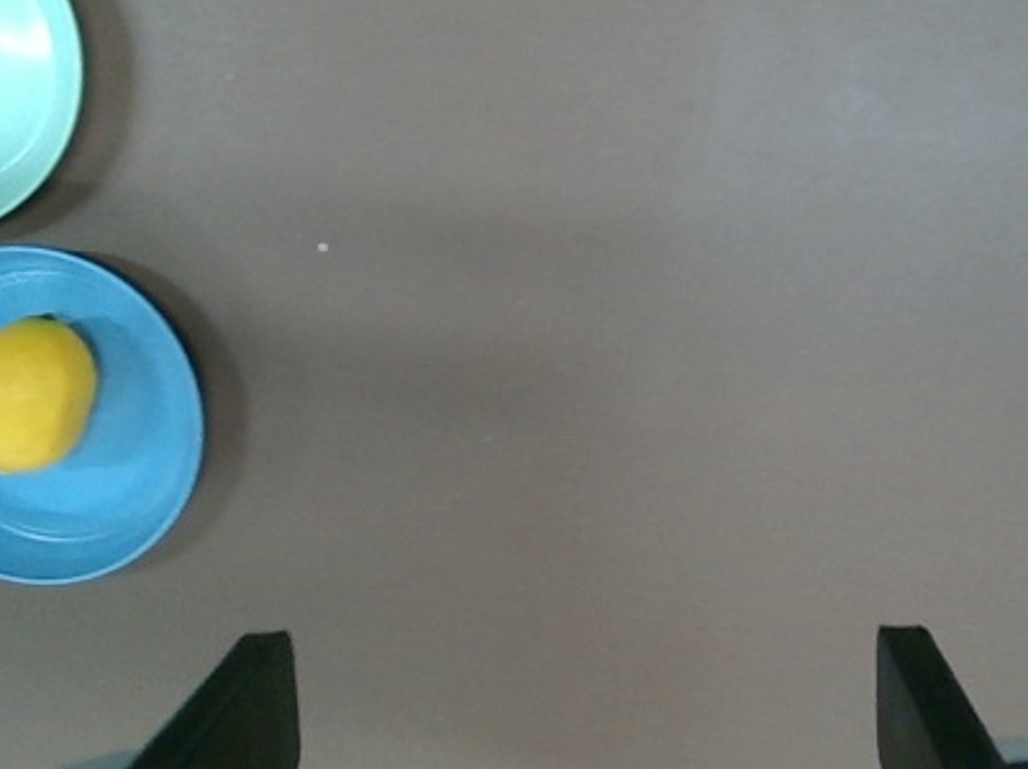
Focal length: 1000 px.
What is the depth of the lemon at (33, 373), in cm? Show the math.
Real size ≈ 8.6 cm
Endpoints: (1, 472), (52, 319)
Apparent size = √((52 − 1)² + (472 − 319)²) = 161 px
Distance from the camera = focal length × real size ÷ apparent size = 1000 × 8.6 ÷ 161 = 53.4 cm
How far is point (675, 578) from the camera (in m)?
0.589
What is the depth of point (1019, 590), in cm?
58.3
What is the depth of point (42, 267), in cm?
55.5
